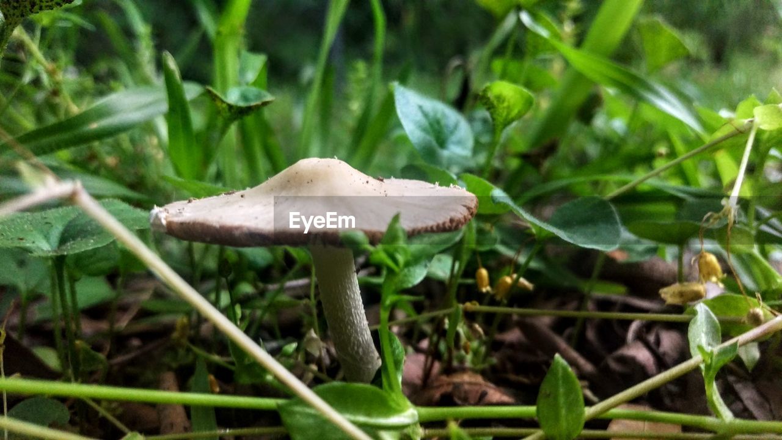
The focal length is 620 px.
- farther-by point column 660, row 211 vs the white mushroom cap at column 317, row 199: 3.7 inches
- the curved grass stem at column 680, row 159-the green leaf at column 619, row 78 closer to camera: the curved grass stem
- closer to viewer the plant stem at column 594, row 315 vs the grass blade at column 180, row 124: the plant stem
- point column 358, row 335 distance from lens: 5.4 inches
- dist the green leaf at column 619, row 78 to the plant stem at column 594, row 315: 3.8 inches
